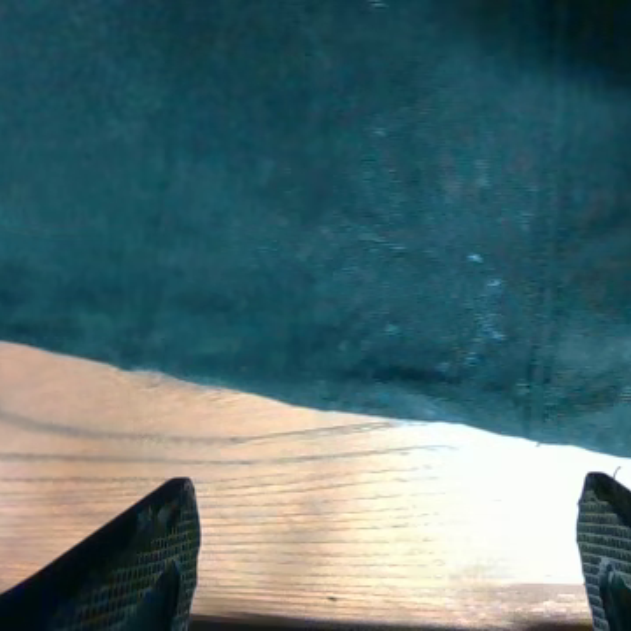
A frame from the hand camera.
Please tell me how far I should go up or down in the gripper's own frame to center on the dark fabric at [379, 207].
Up by 4.2 cm.

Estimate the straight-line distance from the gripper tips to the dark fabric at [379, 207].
Roughly 6.1 cm.

